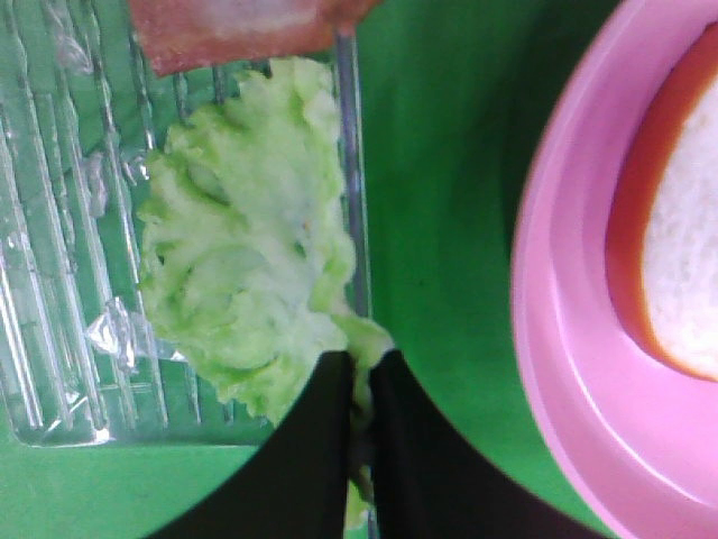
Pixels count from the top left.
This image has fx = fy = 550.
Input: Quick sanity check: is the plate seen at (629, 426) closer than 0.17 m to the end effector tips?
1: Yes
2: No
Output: 1
